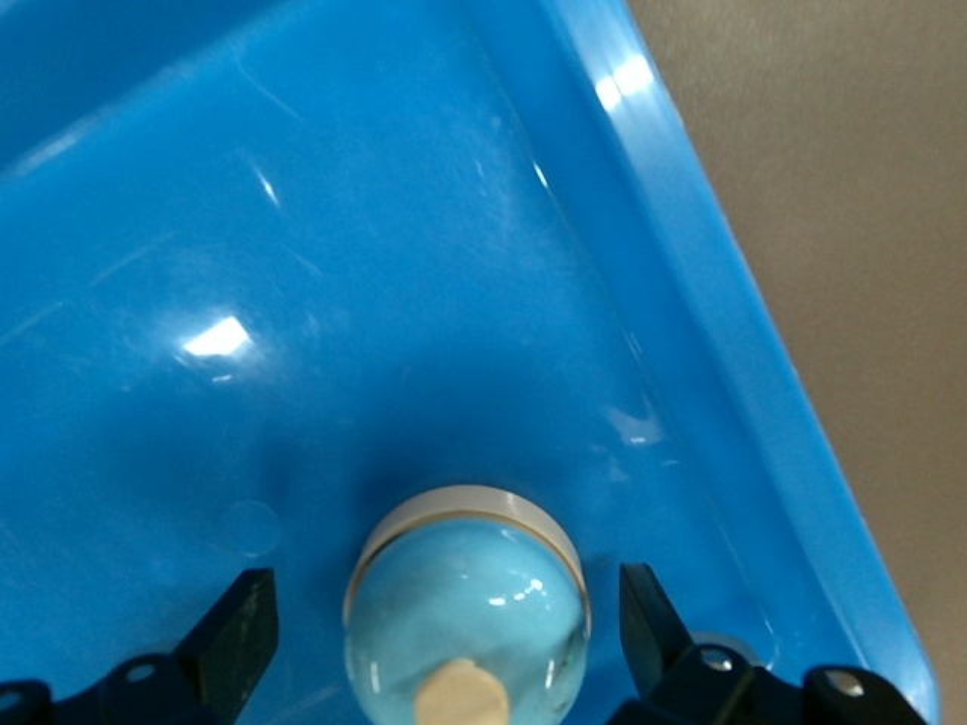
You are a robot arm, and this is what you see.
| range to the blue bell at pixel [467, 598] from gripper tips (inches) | 1.6 |
